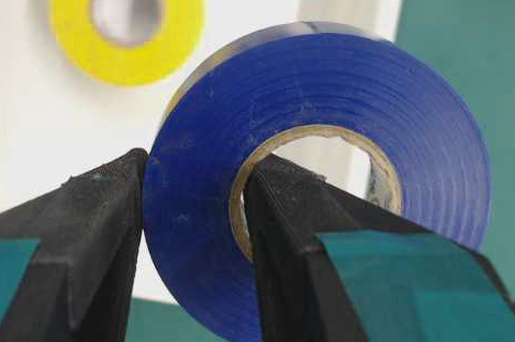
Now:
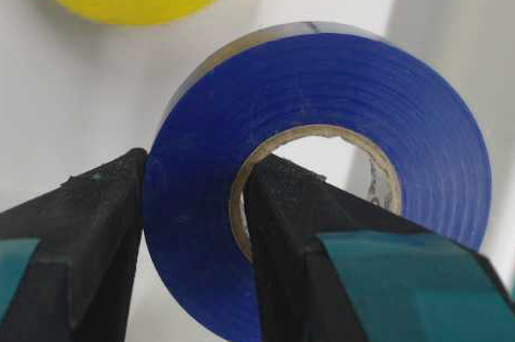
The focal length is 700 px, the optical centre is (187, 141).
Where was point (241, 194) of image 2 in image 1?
moved
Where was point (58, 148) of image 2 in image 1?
[87, 163]
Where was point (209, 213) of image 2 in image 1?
moved
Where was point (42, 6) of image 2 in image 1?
[74, 75]
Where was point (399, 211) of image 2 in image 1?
moved
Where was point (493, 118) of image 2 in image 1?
hidden
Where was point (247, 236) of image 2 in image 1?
moved
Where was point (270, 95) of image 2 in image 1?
moved
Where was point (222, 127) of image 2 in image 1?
moved
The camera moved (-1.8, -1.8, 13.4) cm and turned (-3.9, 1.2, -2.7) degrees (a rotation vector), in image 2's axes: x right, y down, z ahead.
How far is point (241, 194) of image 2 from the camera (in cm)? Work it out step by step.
In image 1: it moved, so can't triangulate
Depth ≈ 13.4 cm
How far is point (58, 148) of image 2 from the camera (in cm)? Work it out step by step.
In image 1: (87, 163)
Lens distortion: small
Corrected for the turn = (87, 163) rotated by (3.9, -1.2, 2.7) degrees = (72, 110)
Parallax in y = 110 - 148 = -38 px
Pixels from centre = 110 - 141 = -31 px
Depth = (focal length × move down - pixels from centre × move ahead) / parallax = (700 × (-1.8) - (-31) × 13.4) / (-38) = (-1260 - (-415.4)) / (-38) = -844.6 / (-38) = 22.2 cm
